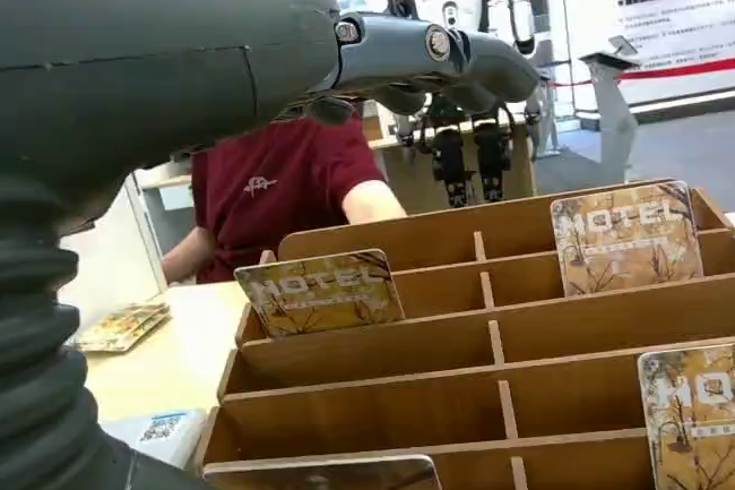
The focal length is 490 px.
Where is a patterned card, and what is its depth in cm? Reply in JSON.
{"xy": [319, 293], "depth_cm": 16.4}
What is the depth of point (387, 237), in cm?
21.4
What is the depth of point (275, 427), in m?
0.16
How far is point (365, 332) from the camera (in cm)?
17.0
